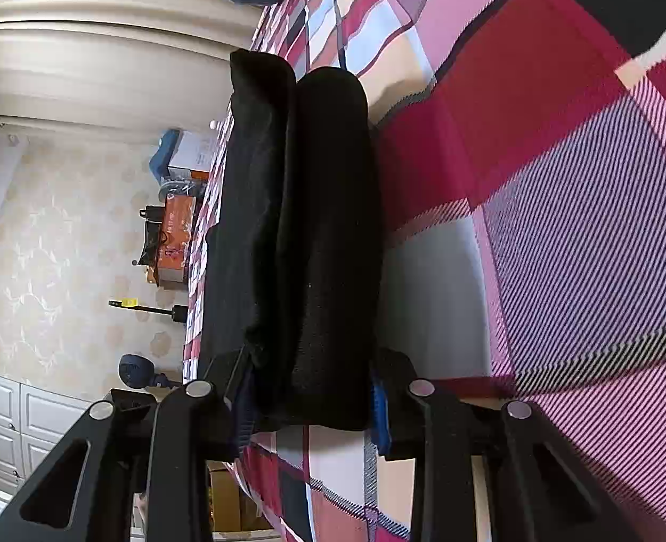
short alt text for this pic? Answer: Gripper at folded black fabric on plaid cloth
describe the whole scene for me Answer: A black gripper is at a folded black fabric item on a plaid cloth in red, white, grey and other colours. In the background are a patterned beige wall, pale curtains, a few boxes and some white cabinetry. The view looks tilted, with the background off to the left.
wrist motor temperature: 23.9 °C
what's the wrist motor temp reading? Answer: 23.9 °C
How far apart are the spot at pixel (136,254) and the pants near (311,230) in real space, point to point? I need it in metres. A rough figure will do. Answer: 2.45
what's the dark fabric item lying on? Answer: It's lying on a plaid cloth surface.
